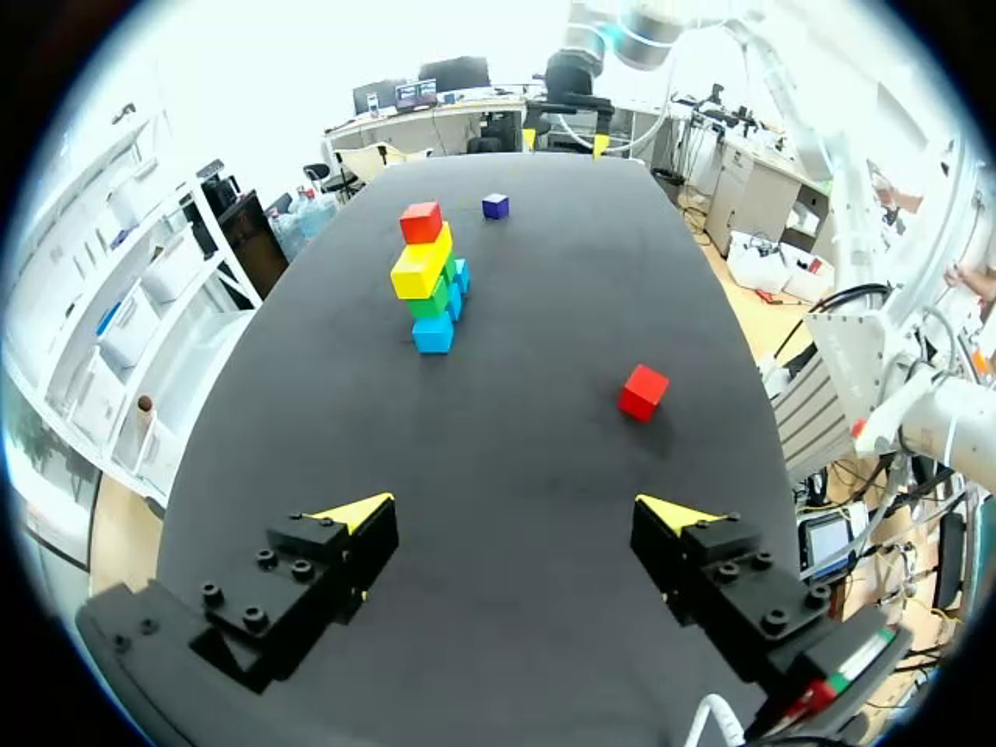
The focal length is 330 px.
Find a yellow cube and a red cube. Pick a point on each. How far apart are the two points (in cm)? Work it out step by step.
Yellow cube: pixel (416, 271), depth ≈ 25.6 cm
Red cube: pixel (641, 396), depth ≈ 24.8 cm
Difference across the image ≈ 21.1 cm
Depth difference = 25.6 - 24.8 = 0.8 cm
Total distance = sqrt(difference across the image^2 + depth difference^2) = sqrt(21.1^2 + 0.8^2) = 21.1 cm
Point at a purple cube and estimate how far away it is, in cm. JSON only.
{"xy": [495, 203], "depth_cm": 45.1}
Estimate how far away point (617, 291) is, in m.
0.364
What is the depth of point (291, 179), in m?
1.776
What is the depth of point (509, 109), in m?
1.745
